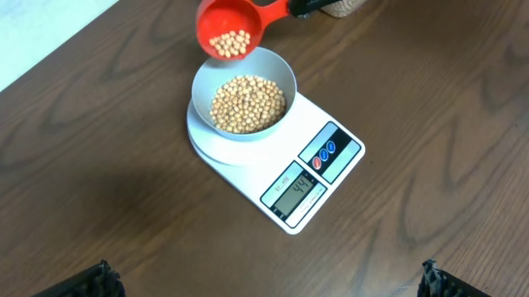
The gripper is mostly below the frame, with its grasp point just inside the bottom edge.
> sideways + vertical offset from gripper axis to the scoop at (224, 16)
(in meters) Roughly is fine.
Left by 0.05 m and up by 0.08 m.
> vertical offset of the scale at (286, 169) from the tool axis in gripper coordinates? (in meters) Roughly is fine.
Down by 0.10 m.
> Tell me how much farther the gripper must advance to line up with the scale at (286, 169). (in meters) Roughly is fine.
About 0.29 m.
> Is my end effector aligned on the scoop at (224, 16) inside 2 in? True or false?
False.
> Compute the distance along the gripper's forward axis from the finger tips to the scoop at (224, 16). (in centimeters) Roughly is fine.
About 28 cm.
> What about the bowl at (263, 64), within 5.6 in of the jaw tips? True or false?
False.
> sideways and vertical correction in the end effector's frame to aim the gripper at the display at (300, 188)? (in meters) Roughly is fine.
Right by 0.04 m and down by 0.12 m.
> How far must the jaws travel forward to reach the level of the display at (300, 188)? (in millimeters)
About 274 mm.
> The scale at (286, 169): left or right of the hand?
Right.
